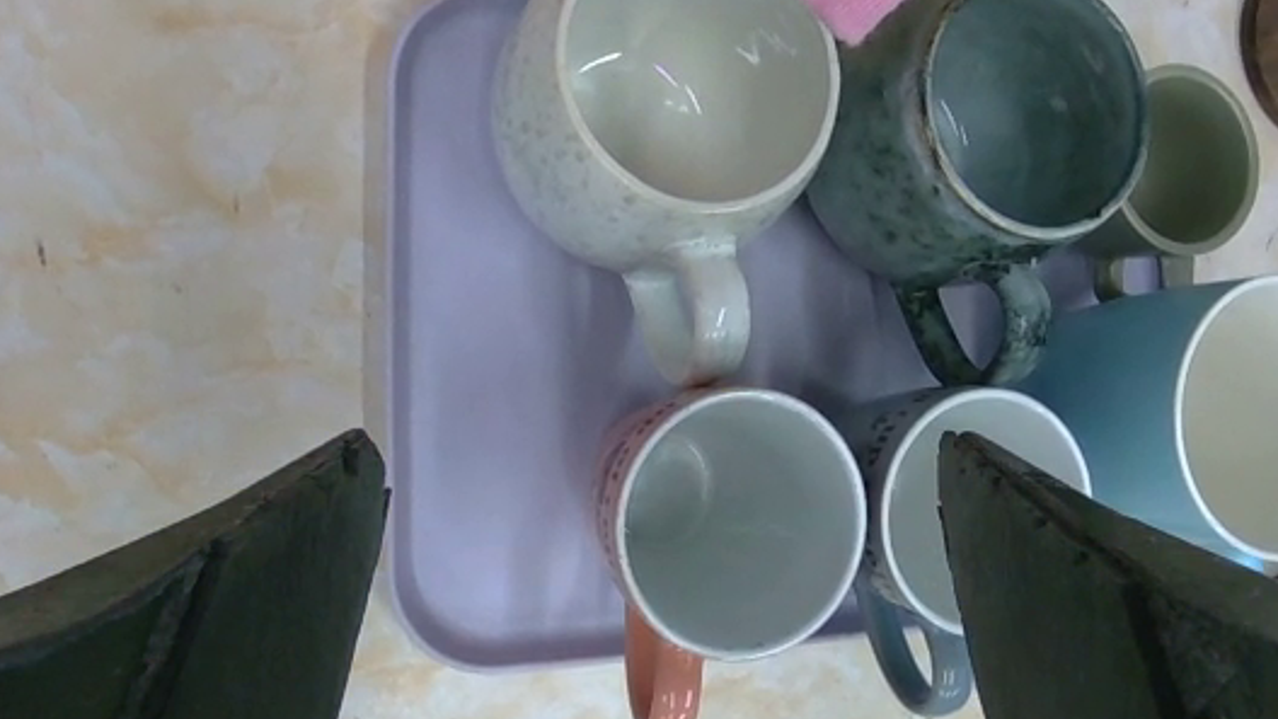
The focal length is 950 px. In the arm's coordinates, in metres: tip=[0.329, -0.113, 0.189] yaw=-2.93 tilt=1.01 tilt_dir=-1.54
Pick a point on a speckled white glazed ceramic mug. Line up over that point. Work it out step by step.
Speckled white glazed ceramic mug: pixel (669, 56)
Going straight down, the gripper lands at: (529, 449)
Gap right in the image ≈ 0.042 m
Gap up in the image ≈ 0.129 m
Image right, in the arm's axes = (cos(yaw), sin(yaw)) = (cos(-2.93), sin(-2.93)) = (-0.978, -0.210)
Image up, in the arm's axes = (-sin(yaw), cos(yaw)) = (0.210, -0.978)
Move = gap right × image right + gap up × image up = 0.042 × (-0.978, -0.210) + 0.129 × (0.210, -0.978) = (-0.014, -0.135) m
New position = tip + move = (0.329, -0.113) + (-0.014, -0.135) = (0.315, -0.248) m
Distance to move = √((-0.014)² + (-0.135)²) = 0.136 m
Lined up before moving (within 0.02 m)? 0.136 ≥ 0.02, so no
